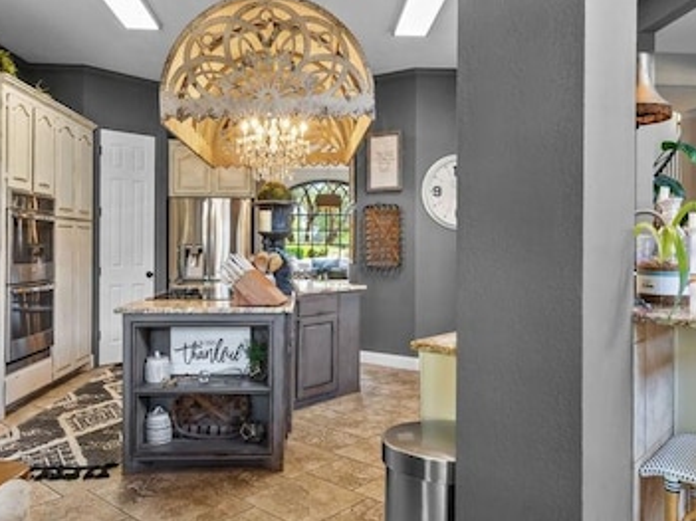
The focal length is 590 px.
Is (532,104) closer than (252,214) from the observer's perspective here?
Yes

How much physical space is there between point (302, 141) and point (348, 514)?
2.12 metres

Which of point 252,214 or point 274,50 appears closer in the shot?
point 274,50

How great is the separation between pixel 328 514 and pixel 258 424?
29.2 inches

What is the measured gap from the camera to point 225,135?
365 centimetres

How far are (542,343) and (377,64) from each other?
499cm

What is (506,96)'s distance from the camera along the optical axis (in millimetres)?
1282

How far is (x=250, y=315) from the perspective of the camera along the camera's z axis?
317cm

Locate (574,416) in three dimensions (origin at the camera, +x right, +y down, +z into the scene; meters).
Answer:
(0.46, 0.32, 1.22)

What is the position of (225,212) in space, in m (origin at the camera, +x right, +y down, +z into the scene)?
(-1.31, -0.51, 6.18)

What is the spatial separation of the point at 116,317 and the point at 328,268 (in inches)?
121

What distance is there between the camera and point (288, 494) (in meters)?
2.93

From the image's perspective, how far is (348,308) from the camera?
4.89 meters

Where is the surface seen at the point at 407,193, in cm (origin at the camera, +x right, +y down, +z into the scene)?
(62, -71, 608)

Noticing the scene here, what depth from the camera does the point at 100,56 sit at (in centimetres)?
539

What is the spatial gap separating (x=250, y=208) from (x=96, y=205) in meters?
1.55

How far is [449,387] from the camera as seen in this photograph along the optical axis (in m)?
1.89

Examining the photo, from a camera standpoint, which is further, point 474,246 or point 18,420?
point 18,420

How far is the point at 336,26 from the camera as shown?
9.05 ft

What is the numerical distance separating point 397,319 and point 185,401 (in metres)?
3.10

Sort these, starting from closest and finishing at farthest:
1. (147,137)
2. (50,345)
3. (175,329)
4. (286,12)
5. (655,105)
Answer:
(655,105) < (286,12) < (175,329) < (50,345) < (147,137)

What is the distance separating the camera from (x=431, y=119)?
6.03 meters

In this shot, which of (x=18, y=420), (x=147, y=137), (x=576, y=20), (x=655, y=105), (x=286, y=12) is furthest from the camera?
(x=147, y=137)
